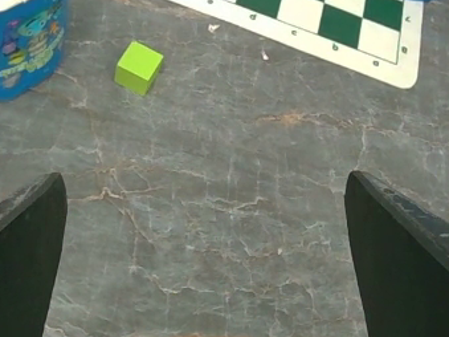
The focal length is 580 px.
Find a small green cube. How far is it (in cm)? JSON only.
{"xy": [139, 63], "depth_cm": 40.4}
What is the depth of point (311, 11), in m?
0.495
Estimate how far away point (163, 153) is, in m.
0.403
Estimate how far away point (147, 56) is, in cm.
40.7
